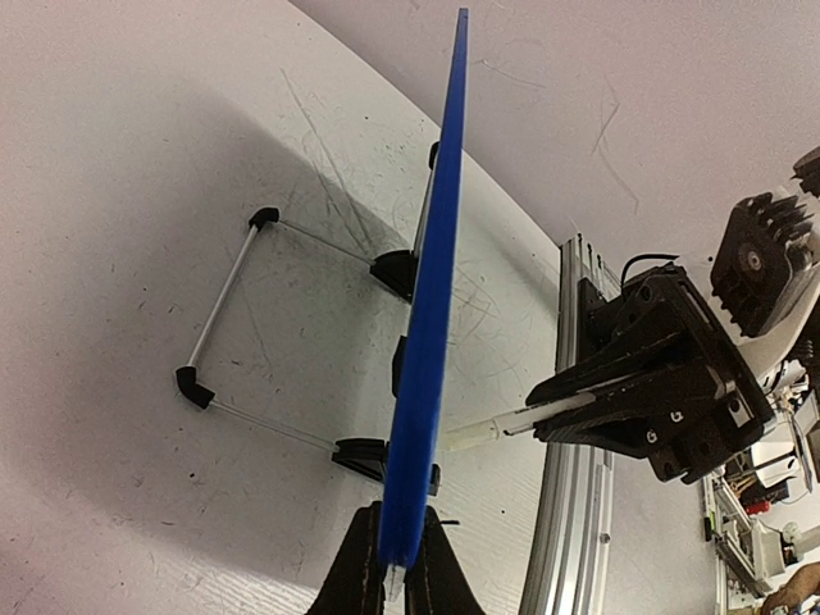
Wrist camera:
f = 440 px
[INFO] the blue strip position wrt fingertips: Right by 0.1 inches; up by 1.8 inches; back by 0.7 inches.
